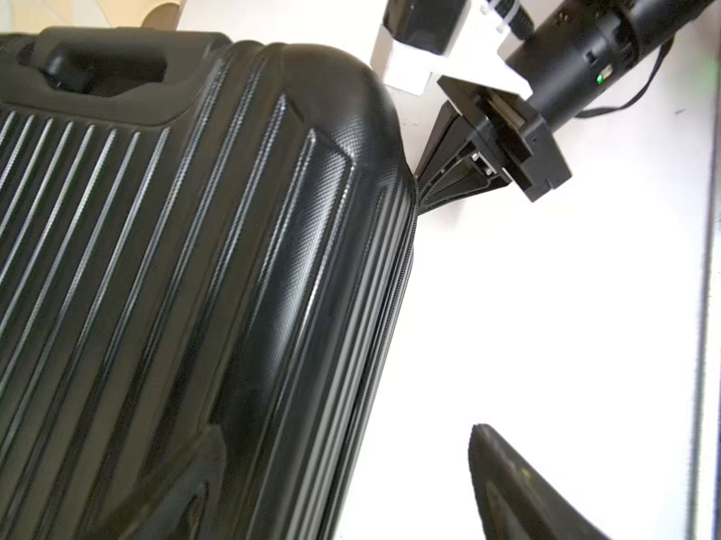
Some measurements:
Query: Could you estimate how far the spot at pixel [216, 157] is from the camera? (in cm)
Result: about 13.7 cm
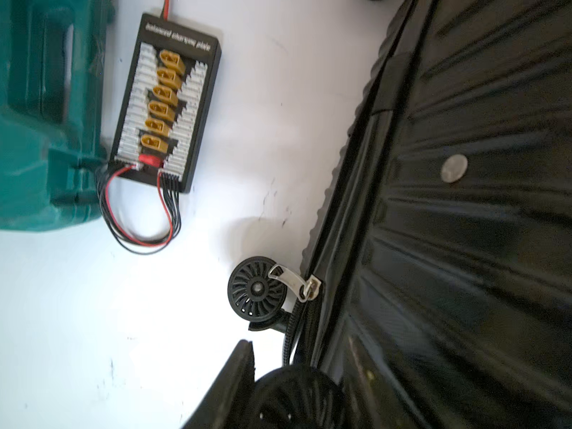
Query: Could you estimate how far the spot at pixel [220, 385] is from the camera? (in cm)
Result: about 7.0 cm
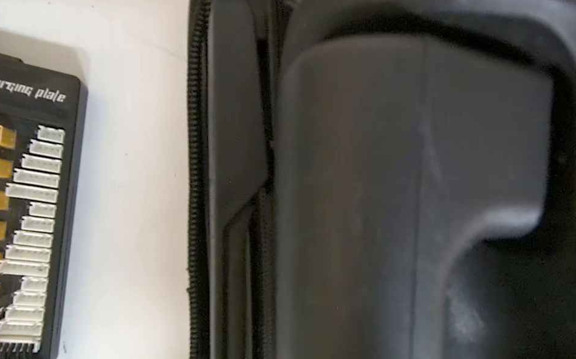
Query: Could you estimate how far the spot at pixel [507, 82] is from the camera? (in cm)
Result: about 6.3 cm
